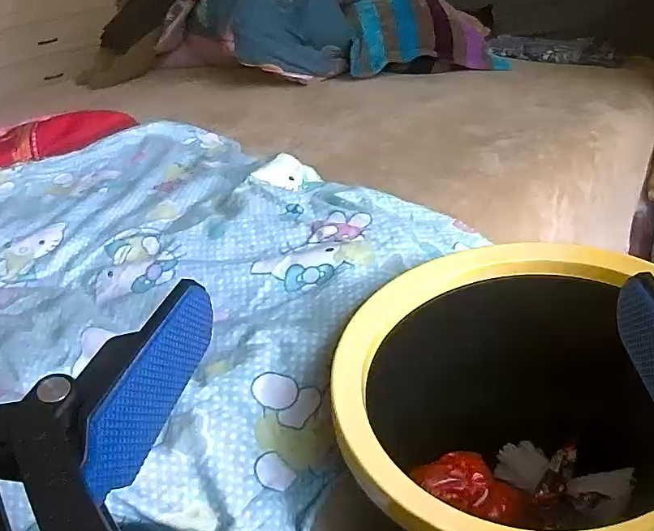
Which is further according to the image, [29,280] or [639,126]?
[639,126]

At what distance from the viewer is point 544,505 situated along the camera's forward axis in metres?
0.346

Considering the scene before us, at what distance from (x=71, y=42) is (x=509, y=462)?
302.7 cm

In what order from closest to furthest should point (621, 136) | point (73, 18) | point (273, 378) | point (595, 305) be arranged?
point (273, 378) → point (595, 305) → point (621, 136) → point (73, 18)

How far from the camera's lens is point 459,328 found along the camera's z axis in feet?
1.273

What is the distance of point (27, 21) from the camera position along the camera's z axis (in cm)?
223.6

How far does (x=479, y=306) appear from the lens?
0.385m

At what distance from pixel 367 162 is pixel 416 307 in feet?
1.183

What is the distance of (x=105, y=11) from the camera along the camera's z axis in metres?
2.541

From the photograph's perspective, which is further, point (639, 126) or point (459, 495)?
point (639, 126)

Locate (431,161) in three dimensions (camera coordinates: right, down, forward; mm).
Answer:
(139, -138, 645)

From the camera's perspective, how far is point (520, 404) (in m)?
0.431

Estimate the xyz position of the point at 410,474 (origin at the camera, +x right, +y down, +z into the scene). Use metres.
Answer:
(0.055, 0.160, 0.351)

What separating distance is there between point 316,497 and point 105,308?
23.6cm

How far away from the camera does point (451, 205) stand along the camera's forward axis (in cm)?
53.6

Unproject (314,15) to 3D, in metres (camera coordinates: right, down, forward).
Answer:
(-0.045, -0.610, 1.127)

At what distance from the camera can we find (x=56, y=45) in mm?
2428

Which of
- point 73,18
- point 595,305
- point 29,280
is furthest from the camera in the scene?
point 73,18

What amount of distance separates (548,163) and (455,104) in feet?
1.045

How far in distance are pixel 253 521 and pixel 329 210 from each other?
302 millimetres

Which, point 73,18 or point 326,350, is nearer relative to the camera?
point 326,350

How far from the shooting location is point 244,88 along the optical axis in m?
1.214

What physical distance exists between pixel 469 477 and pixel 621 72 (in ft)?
3.604
